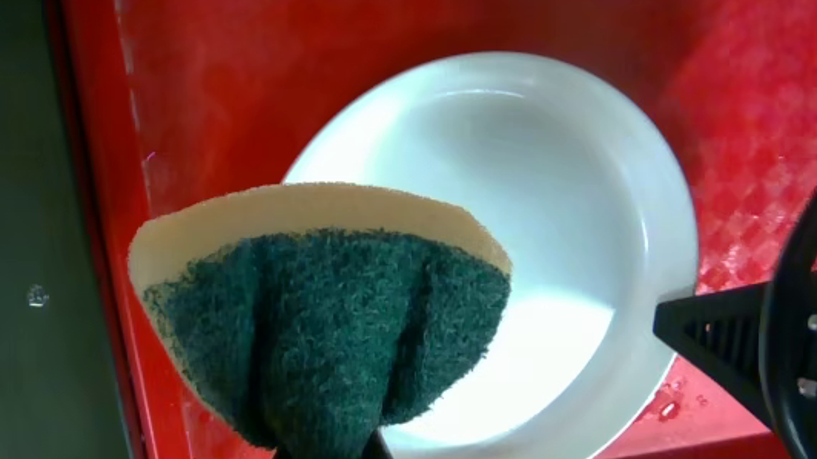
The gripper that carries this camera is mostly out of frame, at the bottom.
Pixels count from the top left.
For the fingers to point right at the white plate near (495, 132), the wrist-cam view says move up.
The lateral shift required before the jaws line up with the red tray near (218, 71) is 0.044 metres left.
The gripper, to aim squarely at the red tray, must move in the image up.
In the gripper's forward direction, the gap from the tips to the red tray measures 0.127 metres.
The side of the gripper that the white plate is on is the right.
